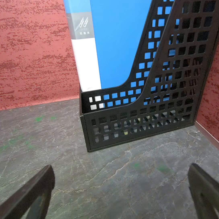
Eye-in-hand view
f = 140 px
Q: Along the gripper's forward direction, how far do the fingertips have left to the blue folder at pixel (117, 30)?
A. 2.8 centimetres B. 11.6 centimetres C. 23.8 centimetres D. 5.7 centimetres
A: C
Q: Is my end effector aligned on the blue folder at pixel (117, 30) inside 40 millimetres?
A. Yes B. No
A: B
